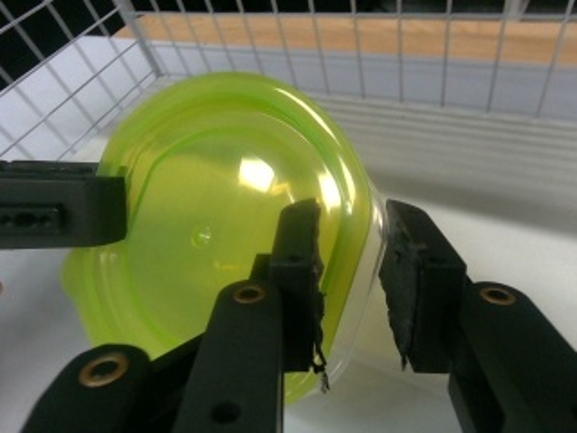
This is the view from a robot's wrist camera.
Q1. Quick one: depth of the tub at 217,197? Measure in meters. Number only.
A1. 0.128

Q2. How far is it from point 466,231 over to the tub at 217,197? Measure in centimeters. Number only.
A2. 11.3

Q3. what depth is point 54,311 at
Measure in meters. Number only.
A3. 0.221

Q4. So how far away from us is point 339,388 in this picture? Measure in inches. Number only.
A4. 6.2

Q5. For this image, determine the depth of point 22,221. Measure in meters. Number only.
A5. 0.123

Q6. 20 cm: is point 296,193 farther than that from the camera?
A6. no

